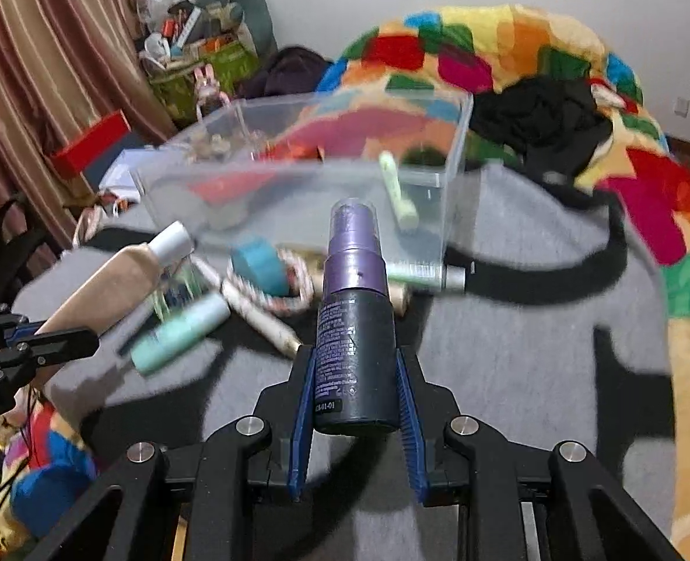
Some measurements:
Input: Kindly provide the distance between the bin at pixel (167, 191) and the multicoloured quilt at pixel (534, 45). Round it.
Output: ~33 in
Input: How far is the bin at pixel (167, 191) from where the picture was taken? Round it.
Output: ~10 in
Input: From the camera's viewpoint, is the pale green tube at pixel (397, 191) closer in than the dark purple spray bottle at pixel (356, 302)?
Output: no
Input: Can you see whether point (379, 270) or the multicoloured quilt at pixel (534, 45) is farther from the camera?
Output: the multicoloured quilt at pixel (534, 45)
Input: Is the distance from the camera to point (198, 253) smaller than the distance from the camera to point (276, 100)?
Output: yes
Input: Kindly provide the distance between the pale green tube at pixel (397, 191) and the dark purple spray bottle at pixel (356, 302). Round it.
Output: ~4 in
